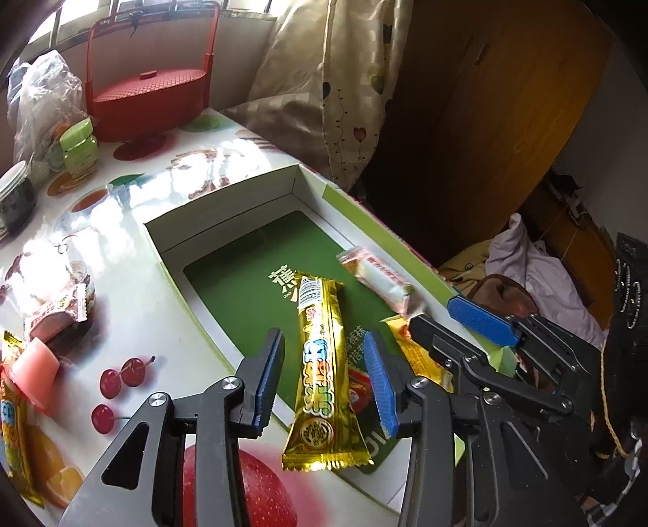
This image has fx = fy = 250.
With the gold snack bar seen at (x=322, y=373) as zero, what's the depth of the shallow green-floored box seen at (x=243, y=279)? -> 6.2 cm
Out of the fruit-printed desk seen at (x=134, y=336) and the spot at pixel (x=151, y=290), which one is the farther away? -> The spot at pixel (x=151, y=290)
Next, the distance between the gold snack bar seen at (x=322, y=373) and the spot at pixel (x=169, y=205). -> 20.0 cm
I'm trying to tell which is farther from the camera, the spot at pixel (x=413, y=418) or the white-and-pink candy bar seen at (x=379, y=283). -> The white-and-pink candy bar seen at (x=379, y=283)
